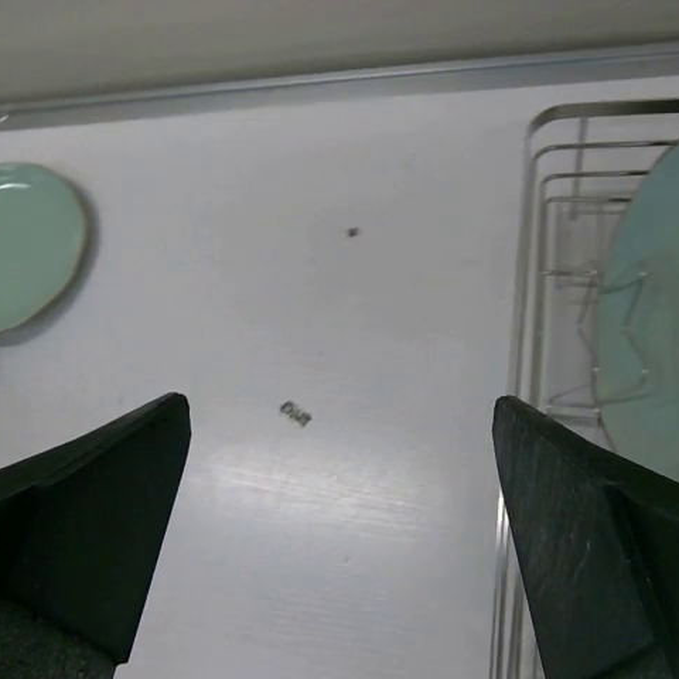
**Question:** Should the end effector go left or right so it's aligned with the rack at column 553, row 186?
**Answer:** Right, I think.

